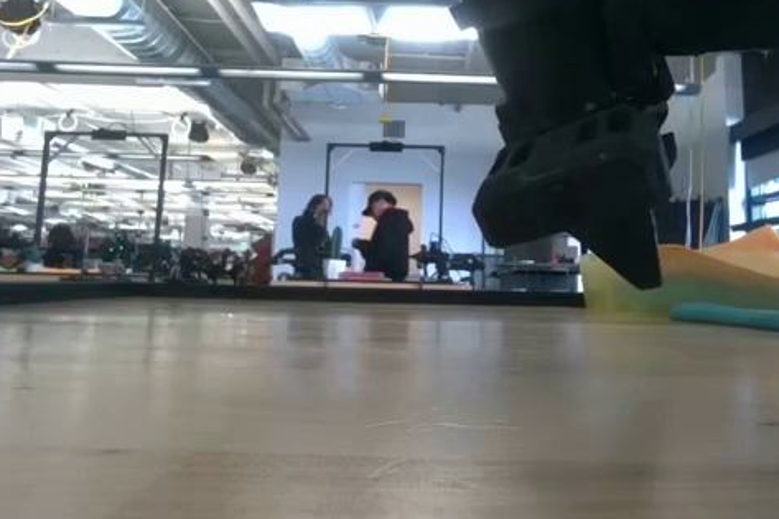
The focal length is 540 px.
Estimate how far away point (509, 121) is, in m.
0.22
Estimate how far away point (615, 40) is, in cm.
18.6
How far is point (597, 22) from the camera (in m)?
0.19
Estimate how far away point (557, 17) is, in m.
0.19
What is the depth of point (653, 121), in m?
0.14
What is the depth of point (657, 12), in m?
0.18
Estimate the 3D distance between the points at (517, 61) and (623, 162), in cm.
7.9
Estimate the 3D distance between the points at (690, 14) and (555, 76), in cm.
4.8
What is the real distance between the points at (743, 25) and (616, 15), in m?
0.04
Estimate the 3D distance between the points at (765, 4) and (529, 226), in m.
0.11
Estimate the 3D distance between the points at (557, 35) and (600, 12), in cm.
1.7
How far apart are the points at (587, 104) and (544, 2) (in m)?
0.05
